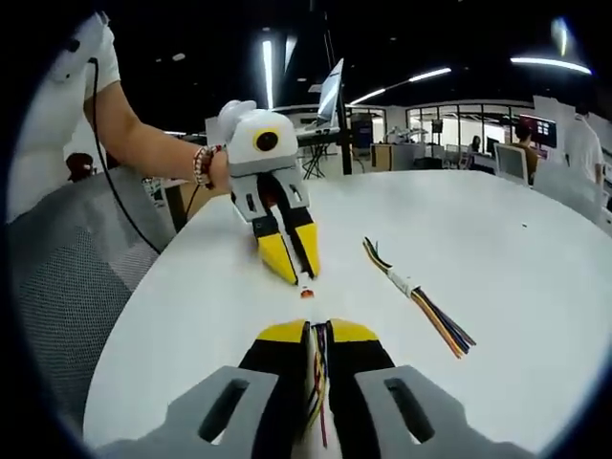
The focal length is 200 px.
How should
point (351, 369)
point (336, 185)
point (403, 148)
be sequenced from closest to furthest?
point (351, 369)
point (336, 185)
point (403, 148)

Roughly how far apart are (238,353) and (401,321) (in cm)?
11.4

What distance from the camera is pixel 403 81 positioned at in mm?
3781

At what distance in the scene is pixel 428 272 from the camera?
167 millimetres

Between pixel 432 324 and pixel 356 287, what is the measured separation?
7.2 centimetres

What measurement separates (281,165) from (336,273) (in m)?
0.130

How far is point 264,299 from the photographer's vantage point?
0.524 feet

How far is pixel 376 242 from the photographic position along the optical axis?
0.746 ft

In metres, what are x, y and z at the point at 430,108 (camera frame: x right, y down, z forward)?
(3.608, -3.843, 4.575)

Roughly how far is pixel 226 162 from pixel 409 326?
0.862 ft

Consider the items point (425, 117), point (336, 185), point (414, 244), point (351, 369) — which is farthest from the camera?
point (425, 117)

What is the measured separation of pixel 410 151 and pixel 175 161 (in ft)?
17.560

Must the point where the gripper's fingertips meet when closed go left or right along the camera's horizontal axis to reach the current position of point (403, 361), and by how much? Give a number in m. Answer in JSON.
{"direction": "right", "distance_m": 0.042}

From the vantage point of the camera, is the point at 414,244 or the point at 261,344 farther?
the point at 414,244

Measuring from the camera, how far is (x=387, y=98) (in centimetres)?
489.3

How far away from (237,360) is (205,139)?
6664mm

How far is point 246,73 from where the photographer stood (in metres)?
3.108

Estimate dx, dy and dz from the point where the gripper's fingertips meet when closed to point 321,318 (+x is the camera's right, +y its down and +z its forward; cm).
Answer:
(-0.5, 0.7, 0.9)

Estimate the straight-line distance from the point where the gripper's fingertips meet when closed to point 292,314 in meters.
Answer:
0.032

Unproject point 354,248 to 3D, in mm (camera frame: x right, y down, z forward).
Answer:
(45, 17, 223)

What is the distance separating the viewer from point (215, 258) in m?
0.228

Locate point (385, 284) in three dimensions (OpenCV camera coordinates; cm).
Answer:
(6.2, 4.4, 16.2)

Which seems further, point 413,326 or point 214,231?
point 214,231

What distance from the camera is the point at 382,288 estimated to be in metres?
0.158

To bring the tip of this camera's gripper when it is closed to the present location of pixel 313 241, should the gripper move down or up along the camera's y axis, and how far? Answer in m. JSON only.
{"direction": "up", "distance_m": 0.048}

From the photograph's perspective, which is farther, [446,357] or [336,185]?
[336,185]

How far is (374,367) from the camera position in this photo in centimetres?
6.1
